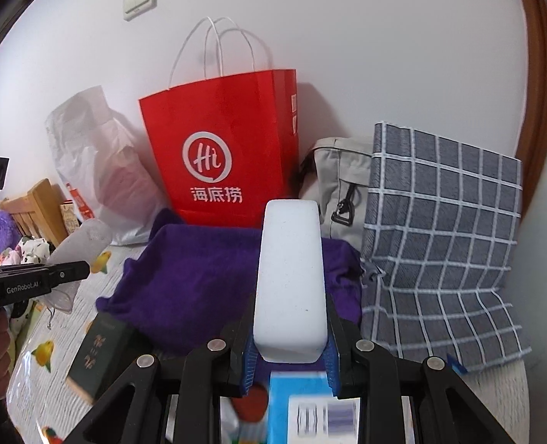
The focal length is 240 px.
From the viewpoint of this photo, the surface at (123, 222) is 38.6 centimeters away.
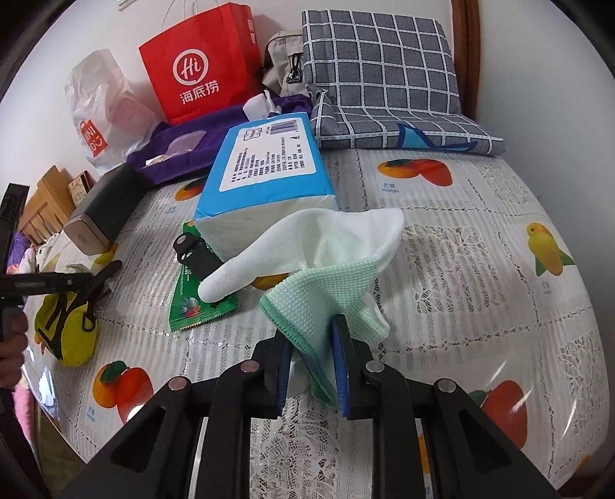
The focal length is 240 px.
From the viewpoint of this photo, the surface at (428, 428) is 5.2 centimeters away.
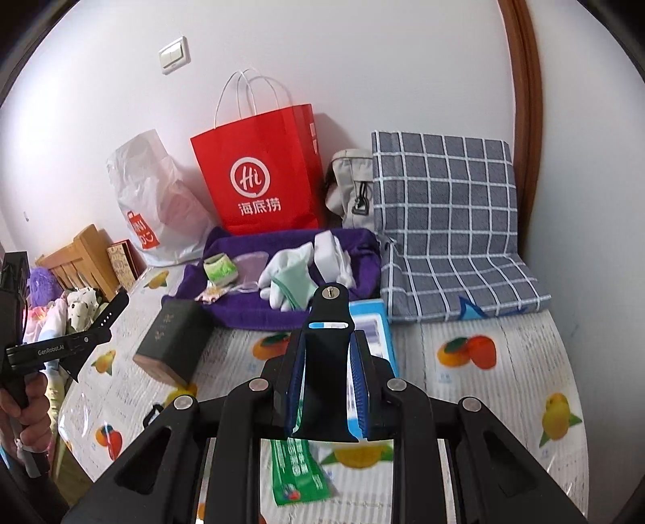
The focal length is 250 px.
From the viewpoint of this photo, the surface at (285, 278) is 35.2 centimeters away.
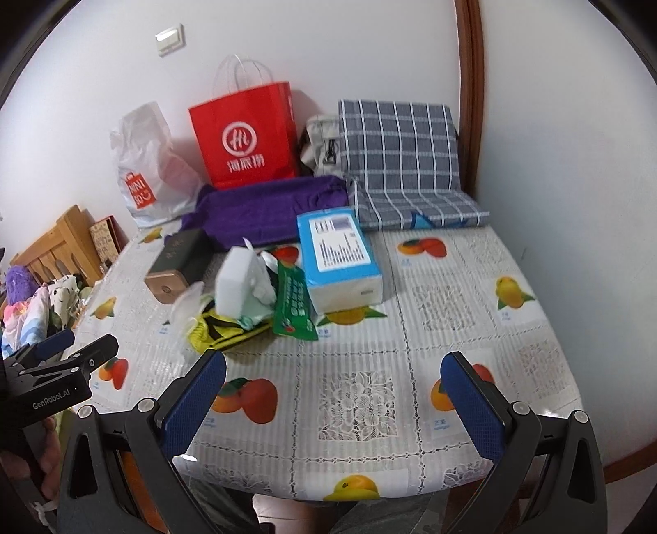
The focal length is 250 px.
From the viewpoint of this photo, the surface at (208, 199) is 55.6 centimeters away.
